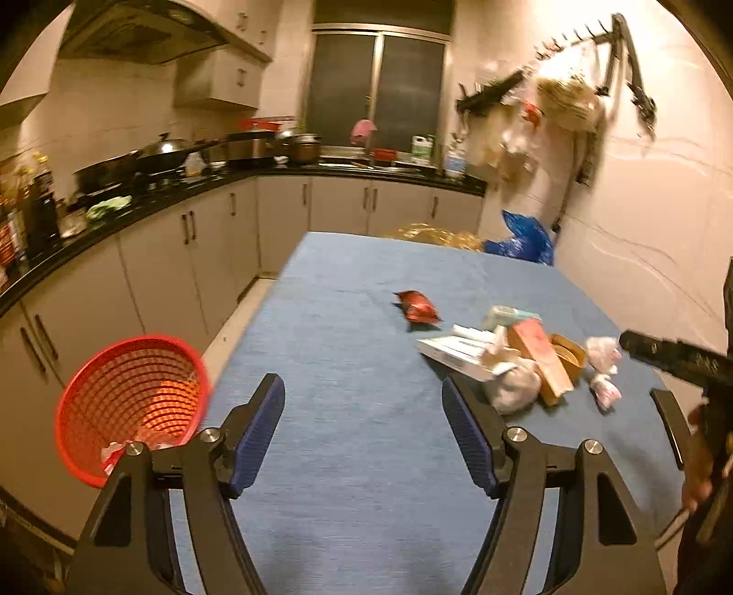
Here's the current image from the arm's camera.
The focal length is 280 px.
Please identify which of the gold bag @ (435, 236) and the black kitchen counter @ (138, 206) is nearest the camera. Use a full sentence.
For the gold bag @ (435, 236) versus the black kitchen counter @ (138, 206), closer to the camera is the black kitchen counter.

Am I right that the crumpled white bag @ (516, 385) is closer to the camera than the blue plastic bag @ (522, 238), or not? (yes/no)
Yes

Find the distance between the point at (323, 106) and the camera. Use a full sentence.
Relative to the camera, the point at (323, 106) sits at a depth of 72 inches.

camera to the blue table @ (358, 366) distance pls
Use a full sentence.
The z-distance from the camera to the blue table @ (358, 366) is 12 inches.

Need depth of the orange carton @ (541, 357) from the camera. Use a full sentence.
The orange carton @ (541, 357) has a depth from the camera of 11 inches.

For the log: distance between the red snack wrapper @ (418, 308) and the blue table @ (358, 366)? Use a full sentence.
The vector from the red snack wrapper @ (418, 308) to the blue table @ (358, 366) has a length of 5 inches.

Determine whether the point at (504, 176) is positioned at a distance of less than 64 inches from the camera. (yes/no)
Yes

